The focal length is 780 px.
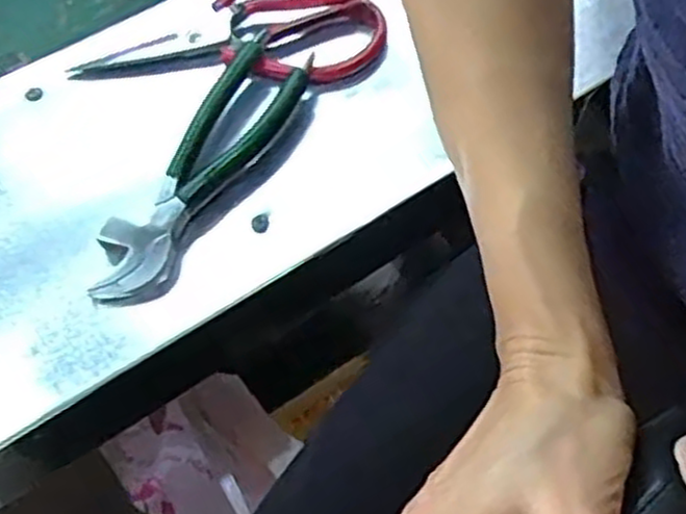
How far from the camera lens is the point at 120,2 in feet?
1.91

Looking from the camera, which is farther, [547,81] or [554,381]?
[547,81]

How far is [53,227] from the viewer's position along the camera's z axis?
456 mm

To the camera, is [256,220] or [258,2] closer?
[256,220]

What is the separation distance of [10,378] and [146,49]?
0.22m

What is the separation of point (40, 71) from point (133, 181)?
0.11 m

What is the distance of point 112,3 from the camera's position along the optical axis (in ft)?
1.91

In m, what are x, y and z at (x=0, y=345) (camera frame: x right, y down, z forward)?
(-0.180, 0.047, 0.421)

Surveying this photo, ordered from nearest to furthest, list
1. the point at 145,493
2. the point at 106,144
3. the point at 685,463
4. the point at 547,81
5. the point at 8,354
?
the point at 685,463 < the point at 547,81 < the point at 8,354 < the point at 106,144 < the point at 145,493

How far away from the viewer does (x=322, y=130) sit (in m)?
0.48

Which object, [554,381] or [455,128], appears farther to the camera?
[455,128]

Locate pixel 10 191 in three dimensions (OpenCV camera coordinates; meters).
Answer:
(-0.197, -0.039, 0.472)

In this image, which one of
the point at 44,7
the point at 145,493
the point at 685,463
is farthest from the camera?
the point at 145,493

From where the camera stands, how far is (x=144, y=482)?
841 millimetres

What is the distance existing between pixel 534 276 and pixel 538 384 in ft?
0.12

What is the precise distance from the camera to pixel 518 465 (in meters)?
0.24

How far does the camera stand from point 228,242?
1.463 feet

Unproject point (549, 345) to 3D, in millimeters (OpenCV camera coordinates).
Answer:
(69, 30, 261)

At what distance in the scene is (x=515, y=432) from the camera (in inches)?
9.70

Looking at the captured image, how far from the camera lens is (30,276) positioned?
17.48 inches

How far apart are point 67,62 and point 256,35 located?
124 millimetres

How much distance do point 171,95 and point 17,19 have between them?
6.48 inches

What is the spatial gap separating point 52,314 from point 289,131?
0.560ft
